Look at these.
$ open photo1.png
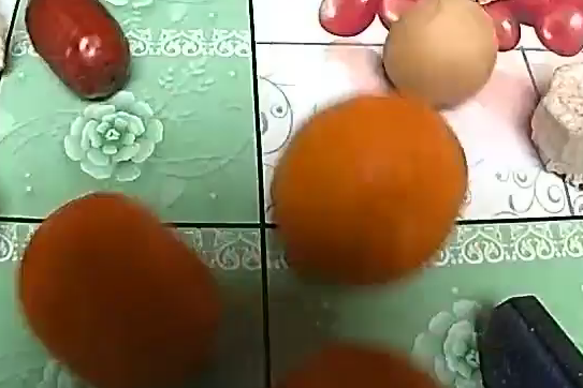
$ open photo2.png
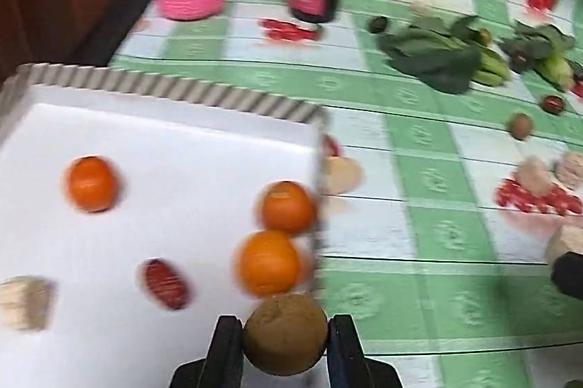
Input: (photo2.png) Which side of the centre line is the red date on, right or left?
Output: left
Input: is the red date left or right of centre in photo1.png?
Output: left
